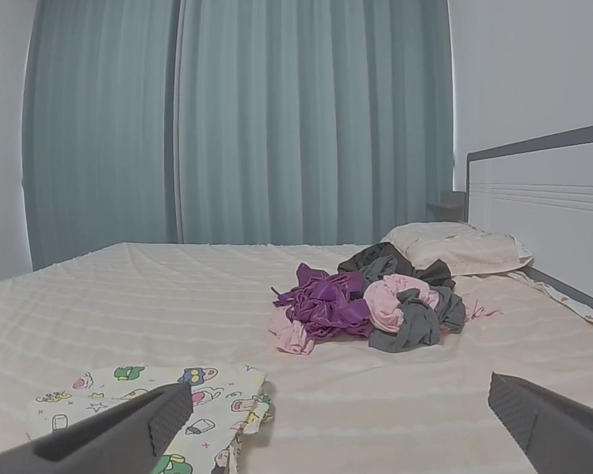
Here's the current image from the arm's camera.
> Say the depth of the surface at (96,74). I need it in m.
1.970
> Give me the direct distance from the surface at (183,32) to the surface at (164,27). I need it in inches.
6.7
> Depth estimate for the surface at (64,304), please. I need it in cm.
81.5
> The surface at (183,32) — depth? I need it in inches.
72.2
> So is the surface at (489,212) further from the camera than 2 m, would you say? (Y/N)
N
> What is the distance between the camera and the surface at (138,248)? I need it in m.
1.638
